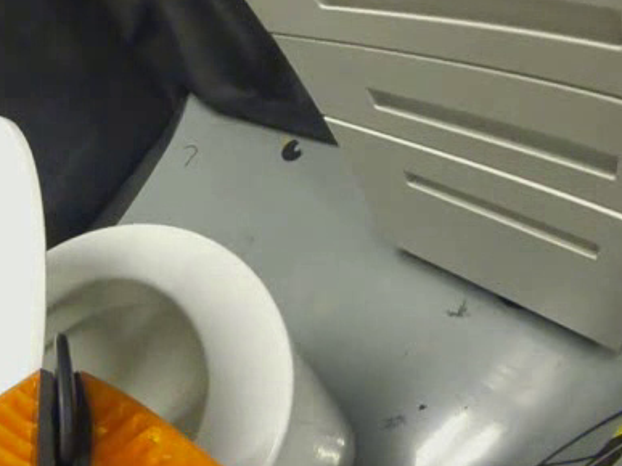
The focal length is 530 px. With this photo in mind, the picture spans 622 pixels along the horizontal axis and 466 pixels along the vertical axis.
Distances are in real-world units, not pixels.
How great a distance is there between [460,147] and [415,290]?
0.40 metres

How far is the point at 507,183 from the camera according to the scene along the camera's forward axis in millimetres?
418

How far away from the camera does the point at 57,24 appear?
94.4 cm

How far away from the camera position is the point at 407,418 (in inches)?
27.08

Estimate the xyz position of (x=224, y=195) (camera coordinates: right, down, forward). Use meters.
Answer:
(-0.168, -0.084, 1.010)

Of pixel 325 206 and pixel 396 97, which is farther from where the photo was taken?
pixel 325 206

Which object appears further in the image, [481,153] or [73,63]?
[73,63]

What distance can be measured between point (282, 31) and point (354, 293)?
503 millimetres

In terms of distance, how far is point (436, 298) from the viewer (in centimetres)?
75.4

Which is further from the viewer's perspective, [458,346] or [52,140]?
[52,140]

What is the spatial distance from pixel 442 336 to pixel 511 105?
0.48 metres

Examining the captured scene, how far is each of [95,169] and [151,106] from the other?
0.741 feet

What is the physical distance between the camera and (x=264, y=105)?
42.07 inches

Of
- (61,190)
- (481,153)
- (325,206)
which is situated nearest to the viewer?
(481,153)

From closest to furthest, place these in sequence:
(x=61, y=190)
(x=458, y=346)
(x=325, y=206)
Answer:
(x=458, y=346), (x=325, y=206), (x=61, y=190)

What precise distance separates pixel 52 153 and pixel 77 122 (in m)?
0.10

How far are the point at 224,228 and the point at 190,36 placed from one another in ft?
1.61

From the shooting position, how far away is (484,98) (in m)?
0.34

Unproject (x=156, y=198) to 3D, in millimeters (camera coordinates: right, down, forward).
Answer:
(-325, -83, 1078)

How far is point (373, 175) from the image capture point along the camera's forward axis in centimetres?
58.6

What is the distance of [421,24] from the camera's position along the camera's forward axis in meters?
0.30

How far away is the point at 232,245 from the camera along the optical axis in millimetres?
946

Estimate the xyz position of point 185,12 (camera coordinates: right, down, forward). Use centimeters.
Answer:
(-23.7, -53.5, 100.6)
